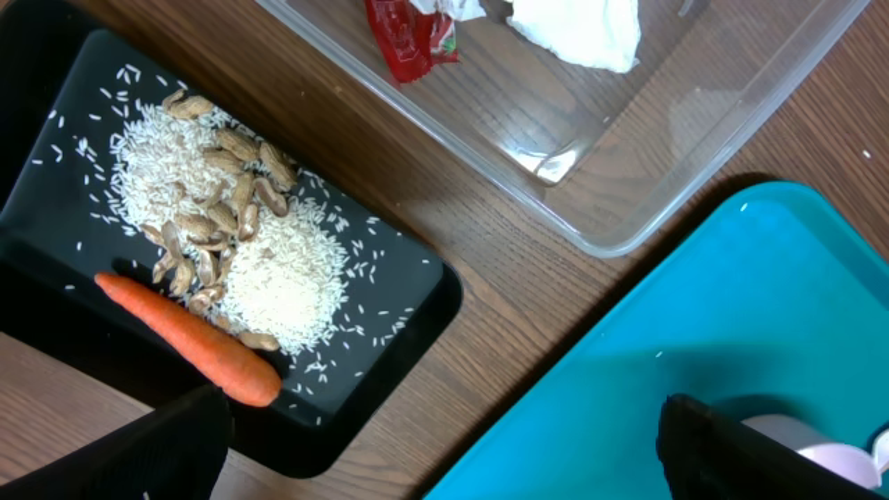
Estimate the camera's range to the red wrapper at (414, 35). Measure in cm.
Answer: 22.3 cm
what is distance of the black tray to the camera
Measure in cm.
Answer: 24.7 cm
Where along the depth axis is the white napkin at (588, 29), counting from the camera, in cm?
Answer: 24.9 cm
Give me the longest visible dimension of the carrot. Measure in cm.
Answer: 12.9 cm
